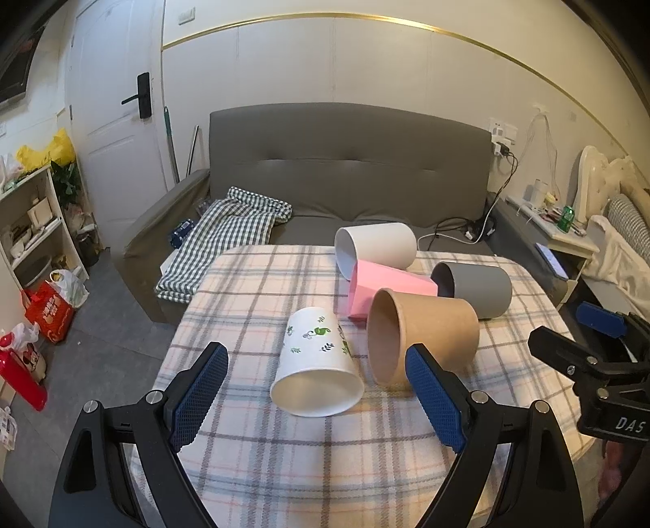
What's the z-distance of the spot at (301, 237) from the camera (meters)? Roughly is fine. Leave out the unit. 0.83
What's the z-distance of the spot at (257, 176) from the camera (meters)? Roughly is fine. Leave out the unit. 0.89
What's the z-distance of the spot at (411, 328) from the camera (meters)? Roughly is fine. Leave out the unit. 0.17
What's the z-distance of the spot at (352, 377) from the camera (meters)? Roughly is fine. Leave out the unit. 0.17
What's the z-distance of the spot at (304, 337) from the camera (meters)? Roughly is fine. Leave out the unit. 0.19
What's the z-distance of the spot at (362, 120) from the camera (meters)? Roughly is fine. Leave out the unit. 0.75
